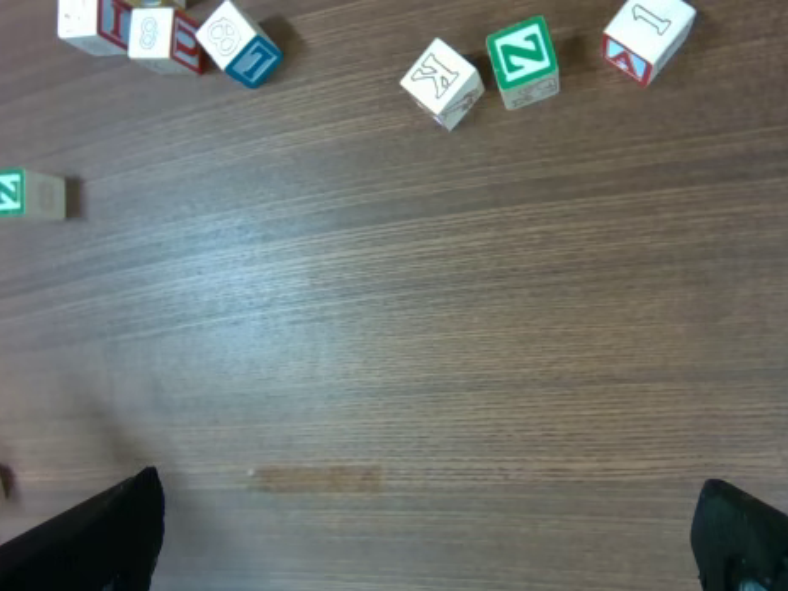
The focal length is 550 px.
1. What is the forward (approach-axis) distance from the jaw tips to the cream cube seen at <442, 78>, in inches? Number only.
9.1
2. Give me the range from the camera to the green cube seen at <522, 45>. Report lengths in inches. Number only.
10.6
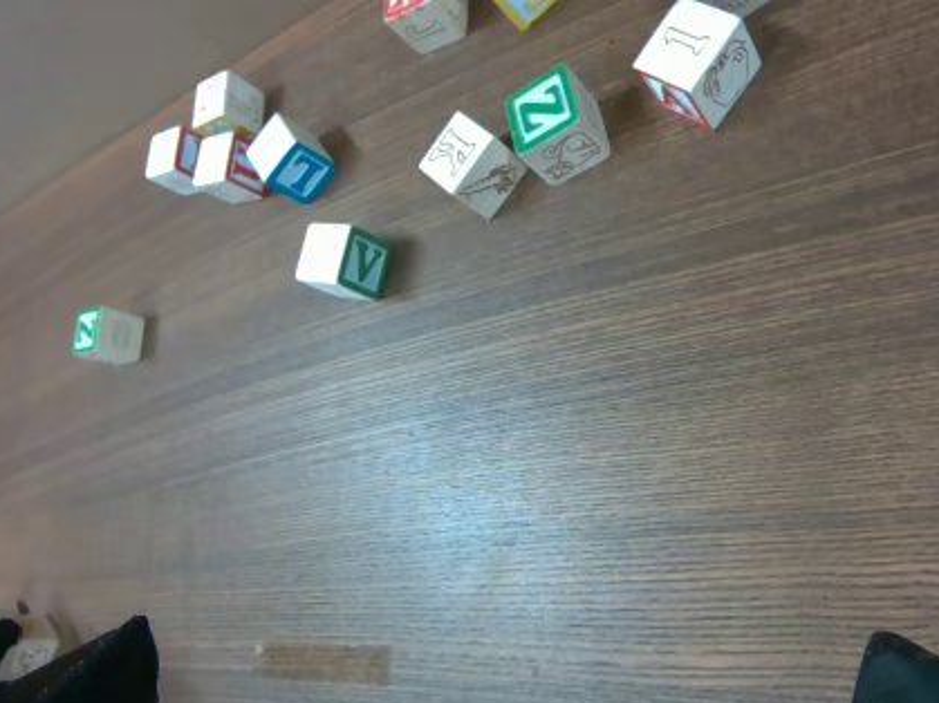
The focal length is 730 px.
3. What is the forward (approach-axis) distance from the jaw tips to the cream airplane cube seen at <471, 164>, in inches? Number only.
9.8
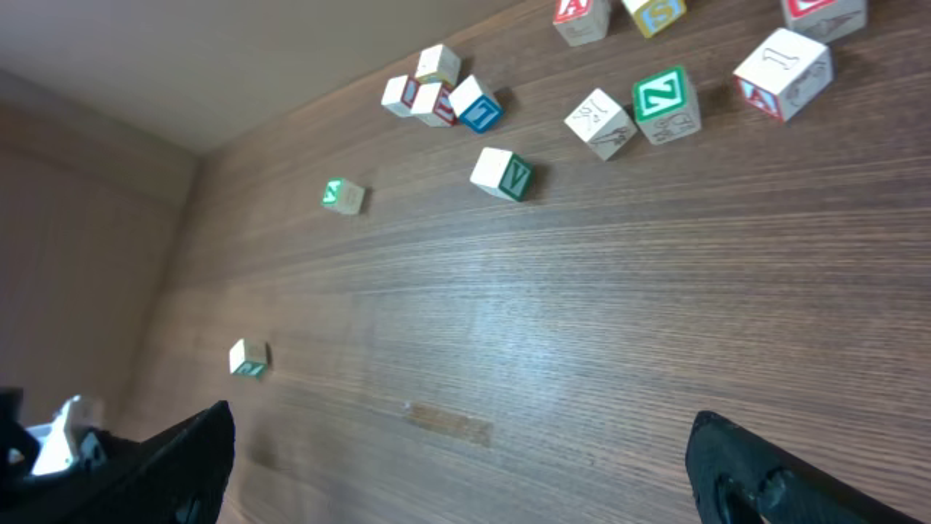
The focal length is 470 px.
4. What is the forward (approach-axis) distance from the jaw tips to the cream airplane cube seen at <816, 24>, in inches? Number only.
7.9
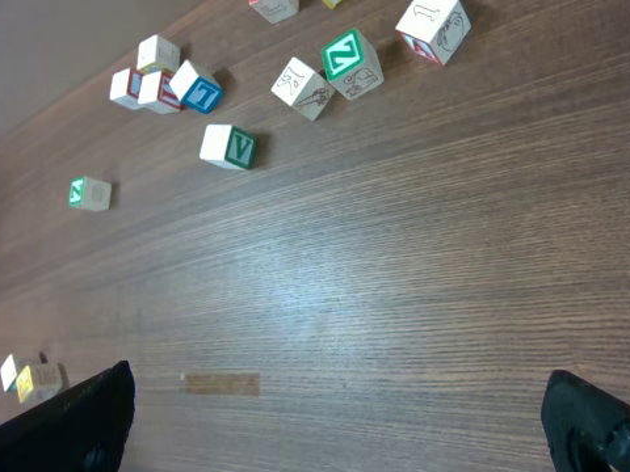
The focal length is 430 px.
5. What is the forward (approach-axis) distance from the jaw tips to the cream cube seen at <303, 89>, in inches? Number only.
9.7
